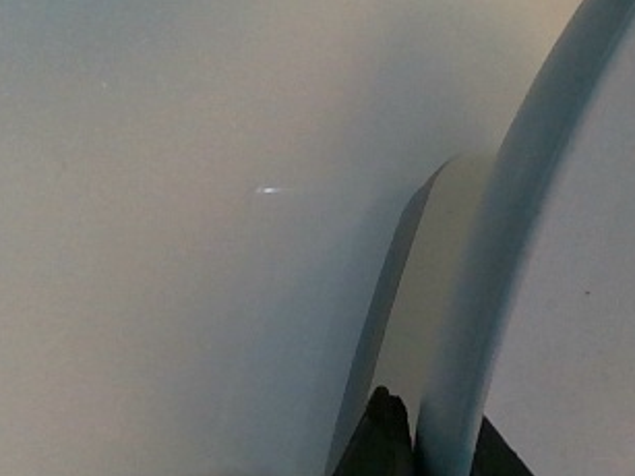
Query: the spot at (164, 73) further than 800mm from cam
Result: no
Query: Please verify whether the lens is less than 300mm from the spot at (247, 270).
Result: no
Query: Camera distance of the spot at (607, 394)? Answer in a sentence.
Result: By my estimate, the spot at (607, 394) is 127mm from the camera.
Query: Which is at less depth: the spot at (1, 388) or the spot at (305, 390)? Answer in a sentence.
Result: Measured from the camera, the closer of the spot at (1, 388) and the spot at (305, 390) is the spot at (1, 388).
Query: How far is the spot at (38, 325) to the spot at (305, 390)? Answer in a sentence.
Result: Going straight from the spot at (38, 325) to the spot at (305, 390) covers 149mm.
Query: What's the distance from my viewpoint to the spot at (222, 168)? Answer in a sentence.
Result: The depth of the spot at (222, 168) is 431mm.
